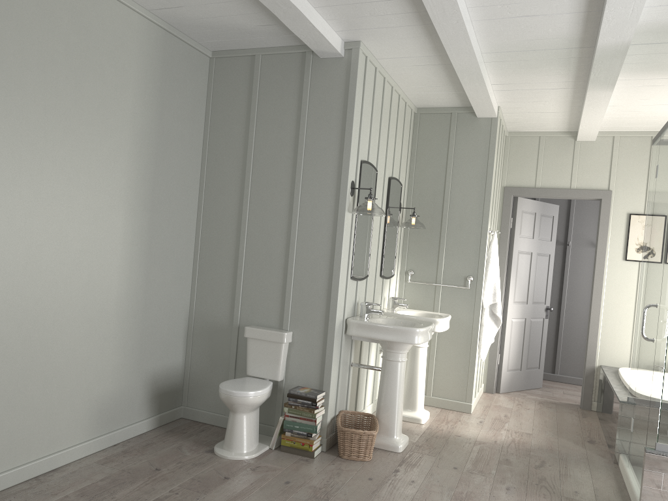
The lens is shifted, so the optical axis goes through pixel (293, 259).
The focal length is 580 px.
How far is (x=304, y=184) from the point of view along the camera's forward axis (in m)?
4.02

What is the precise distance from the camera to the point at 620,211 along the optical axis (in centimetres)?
568

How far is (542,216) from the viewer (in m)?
6.39

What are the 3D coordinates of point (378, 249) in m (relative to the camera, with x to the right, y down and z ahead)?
(0.69, -0.08, 4.70)

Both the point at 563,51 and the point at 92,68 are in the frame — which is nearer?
the point at 92,68

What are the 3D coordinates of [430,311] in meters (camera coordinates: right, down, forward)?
(1.28, 0.49, 5.40)

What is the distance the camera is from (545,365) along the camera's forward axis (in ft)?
23.4

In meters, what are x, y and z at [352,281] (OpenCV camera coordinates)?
(0.43, 0.16, 4.18)

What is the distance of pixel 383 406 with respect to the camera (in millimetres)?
4114

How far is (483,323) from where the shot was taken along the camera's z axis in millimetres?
5321

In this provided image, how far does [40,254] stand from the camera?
3.06 metres

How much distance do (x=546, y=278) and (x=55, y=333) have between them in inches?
211

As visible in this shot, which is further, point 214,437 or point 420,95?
point 420,95

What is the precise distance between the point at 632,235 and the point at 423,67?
294 cm

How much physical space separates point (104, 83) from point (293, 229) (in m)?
1.53

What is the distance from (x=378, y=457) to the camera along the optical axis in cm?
390

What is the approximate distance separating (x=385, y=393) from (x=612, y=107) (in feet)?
10.4

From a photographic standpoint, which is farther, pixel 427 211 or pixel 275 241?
pixel 427 211

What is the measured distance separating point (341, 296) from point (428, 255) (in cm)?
173

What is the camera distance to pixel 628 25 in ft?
9.98

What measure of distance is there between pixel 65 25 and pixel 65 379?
76.9 inches

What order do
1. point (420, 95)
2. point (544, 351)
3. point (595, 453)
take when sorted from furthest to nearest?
point (544, 351)
point (420, 95)
point (595, 453)

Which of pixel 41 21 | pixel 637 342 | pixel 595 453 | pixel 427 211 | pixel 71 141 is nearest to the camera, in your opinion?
pixel 41 21
